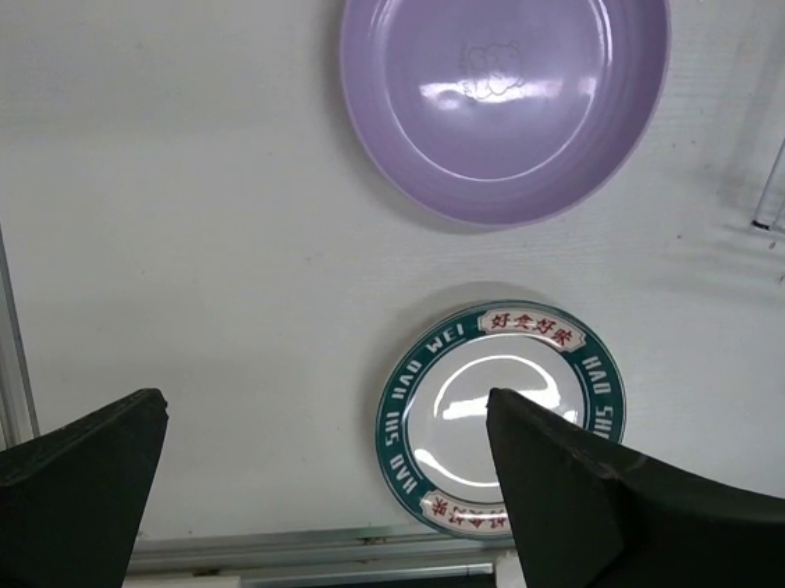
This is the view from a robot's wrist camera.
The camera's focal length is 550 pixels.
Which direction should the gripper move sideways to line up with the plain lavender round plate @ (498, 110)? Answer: Right.
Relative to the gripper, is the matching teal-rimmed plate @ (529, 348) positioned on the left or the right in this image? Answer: Right.
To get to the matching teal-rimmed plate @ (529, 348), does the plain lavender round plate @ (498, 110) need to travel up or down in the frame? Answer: Down.
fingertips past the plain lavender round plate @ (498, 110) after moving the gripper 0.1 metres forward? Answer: No.
